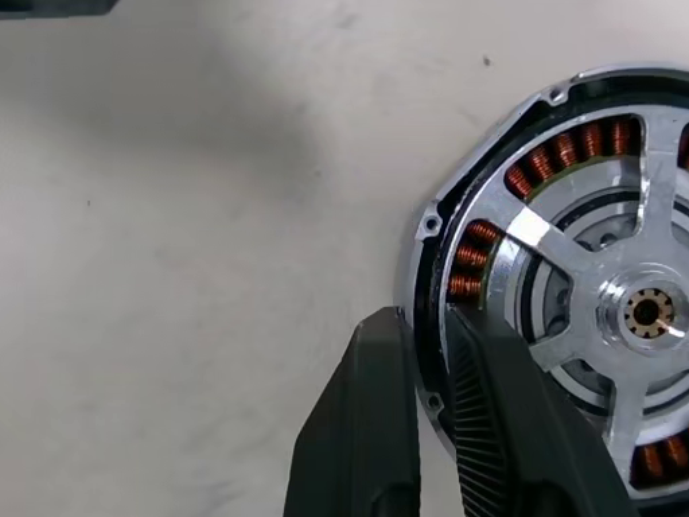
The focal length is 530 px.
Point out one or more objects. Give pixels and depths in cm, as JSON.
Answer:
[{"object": "housing", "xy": [427, 295], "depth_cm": 11.5}]

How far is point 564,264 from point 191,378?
0.276 feet

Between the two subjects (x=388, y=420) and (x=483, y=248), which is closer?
(x=388, y=420)

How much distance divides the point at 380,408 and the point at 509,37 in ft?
0.325

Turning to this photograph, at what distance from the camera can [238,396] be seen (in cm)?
12.0

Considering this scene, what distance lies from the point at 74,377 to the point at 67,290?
0.062 ft

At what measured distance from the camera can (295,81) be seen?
0.409 feet

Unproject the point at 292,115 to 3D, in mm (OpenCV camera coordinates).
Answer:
(-12, -33, 124)

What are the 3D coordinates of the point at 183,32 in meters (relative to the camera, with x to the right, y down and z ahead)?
(-0.036, -0.051, 0.121)

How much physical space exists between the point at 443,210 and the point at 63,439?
9.6 cm

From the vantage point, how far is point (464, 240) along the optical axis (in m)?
0.114

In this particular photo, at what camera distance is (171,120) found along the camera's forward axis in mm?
120

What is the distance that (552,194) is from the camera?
11.1 cm

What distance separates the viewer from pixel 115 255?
0.117 metres

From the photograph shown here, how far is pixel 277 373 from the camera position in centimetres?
12.1

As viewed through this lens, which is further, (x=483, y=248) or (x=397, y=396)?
(x=483, y=248)

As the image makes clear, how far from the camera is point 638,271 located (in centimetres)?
10.8
